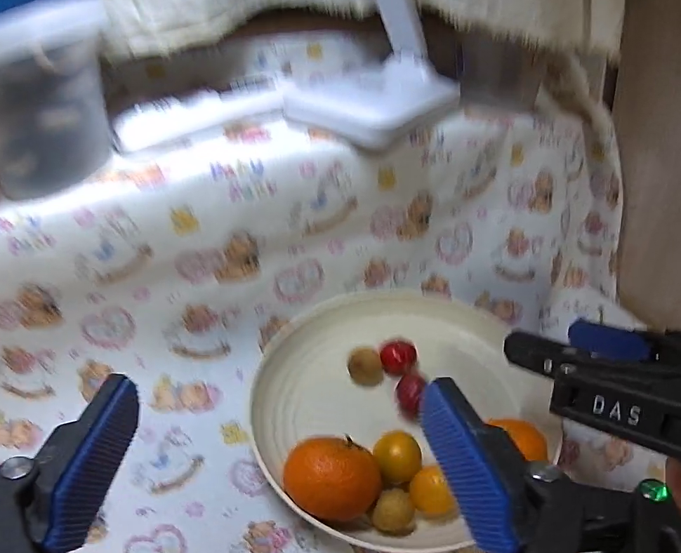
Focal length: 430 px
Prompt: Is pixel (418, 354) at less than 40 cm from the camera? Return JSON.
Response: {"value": true}

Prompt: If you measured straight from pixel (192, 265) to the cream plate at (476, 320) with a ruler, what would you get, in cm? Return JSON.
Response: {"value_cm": 20.2}

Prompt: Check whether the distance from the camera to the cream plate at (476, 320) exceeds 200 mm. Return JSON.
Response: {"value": true}

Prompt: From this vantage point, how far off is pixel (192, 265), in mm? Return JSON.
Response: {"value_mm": 248}

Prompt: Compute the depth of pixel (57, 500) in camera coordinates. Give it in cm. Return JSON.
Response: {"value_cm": 5.5}

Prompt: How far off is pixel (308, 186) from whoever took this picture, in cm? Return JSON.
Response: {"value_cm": 25.4}

